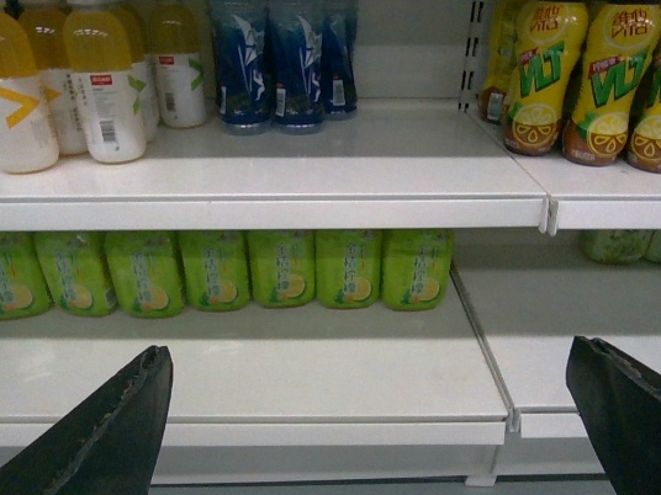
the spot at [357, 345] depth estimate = 27.2 inches.
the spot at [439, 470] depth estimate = 26.6 inches.
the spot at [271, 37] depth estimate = 24.5 inches.
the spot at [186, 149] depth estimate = 24.0 inches.
